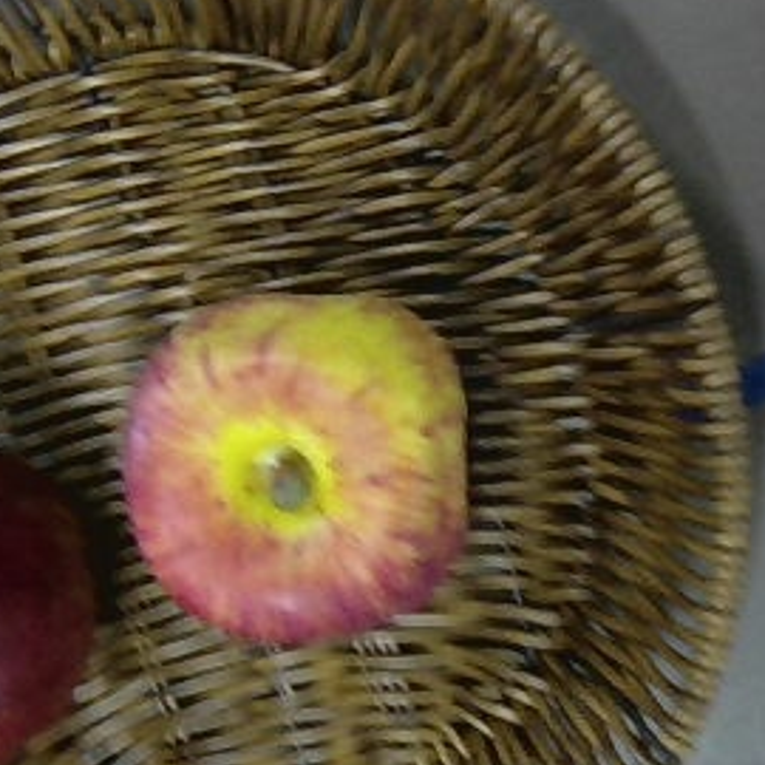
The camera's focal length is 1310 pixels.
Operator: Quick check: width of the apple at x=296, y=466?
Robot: Approximately 6.2 centimeters
